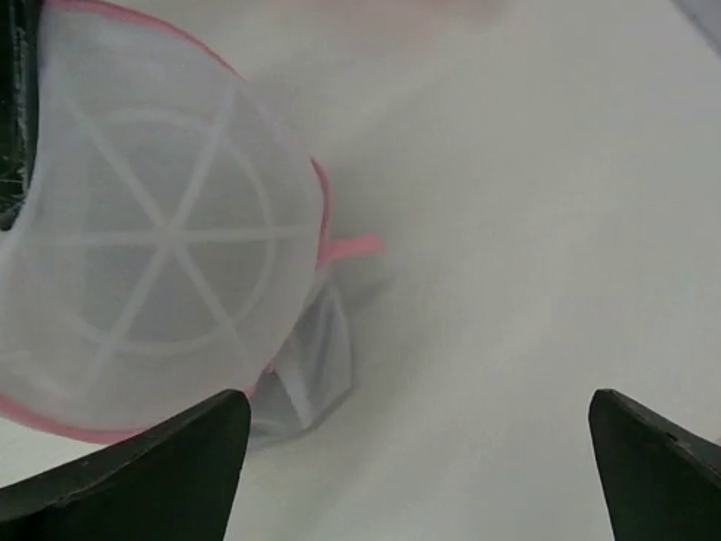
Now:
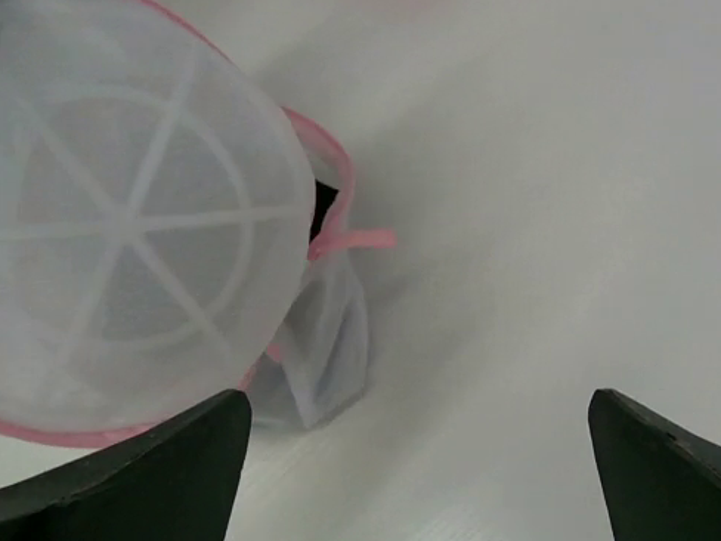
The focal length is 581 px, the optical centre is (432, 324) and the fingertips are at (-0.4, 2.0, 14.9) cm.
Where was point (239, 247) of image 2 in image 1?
[263, 261]
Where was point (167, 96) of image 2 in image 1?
[210, 124]
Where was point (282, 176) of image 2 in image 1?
[300, 198]
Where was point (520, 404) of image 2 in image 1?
[489, 411]
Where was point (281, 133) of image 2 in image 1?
[298, 160]
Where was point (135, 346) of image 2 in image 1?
[168, 348]
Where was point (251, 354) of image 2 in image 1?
[263, 358]
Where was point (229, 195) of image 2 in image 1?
[257, 214]
